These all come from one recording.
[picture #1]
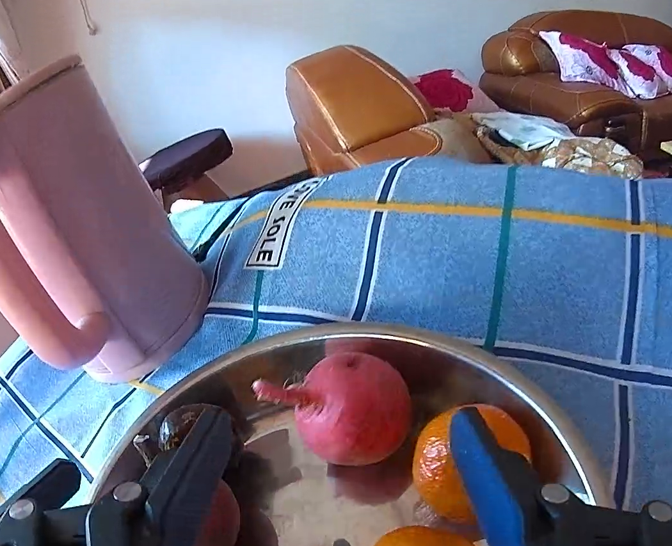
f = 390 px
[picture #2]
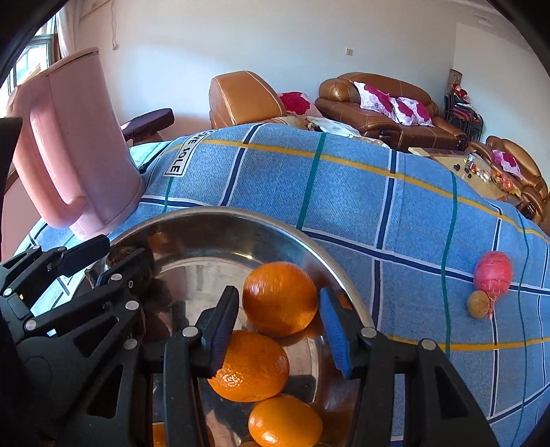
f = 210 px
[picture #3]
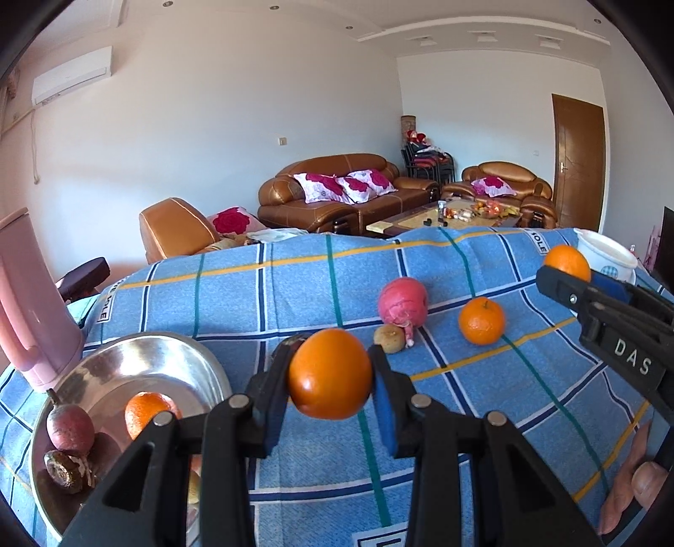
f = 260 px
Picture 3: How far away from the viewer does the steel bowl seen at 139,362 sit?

Somewhere near 20.5 centimeters.

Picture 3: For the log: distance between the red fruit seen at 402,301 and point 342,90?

About 361.8 centimeters apart.

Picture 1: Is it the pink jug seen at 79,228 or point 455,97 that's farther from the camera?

Point 455,97 sits farther back.

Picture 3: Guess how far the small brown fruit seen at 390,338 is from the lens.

The depth is 21.2 centimeters.

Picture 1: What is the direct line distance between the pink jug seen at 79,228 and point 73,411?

Somewhere around 15.1 centimeters.

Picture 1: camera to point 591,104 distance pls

Looks like 141.5 centimeters.

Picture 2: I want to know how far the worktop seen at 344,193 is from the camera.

The depth is 18.8 centimeters.

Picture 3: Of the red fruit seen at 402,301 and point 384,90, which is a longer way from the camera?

My answer is point 384,90.

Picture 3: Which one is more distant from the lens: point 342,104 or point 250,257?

It would be point 342,104.

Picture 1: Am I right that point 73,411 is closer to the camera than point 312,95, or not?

yes

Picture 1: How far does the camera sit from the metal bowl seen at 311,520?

15.5 centimeters from the camera.

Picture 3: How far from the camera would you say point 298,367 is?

About 9.4 centimeters.

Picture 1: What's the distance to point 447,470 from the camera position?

12.6 centimeters, roughly.

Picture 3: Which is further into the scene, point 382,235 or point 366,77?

Point 366,77, it's more distant.

